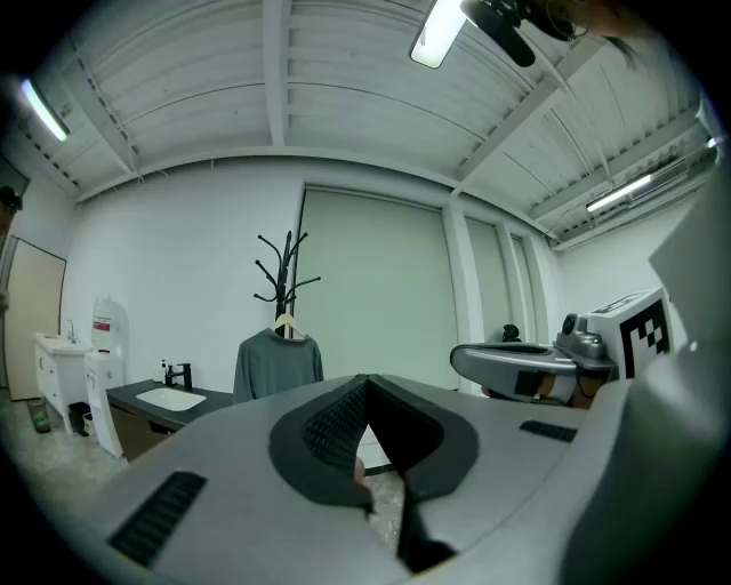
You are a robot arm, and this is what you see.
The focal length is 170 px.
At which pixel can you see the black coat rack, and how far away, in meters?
(281,280), 0.9 m

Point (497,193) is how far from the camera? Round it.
1.9 m

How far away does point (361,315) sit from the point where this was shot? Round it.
1.4 m

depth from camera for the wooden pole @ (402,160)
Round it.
The camera can't see the wooden pole from here.

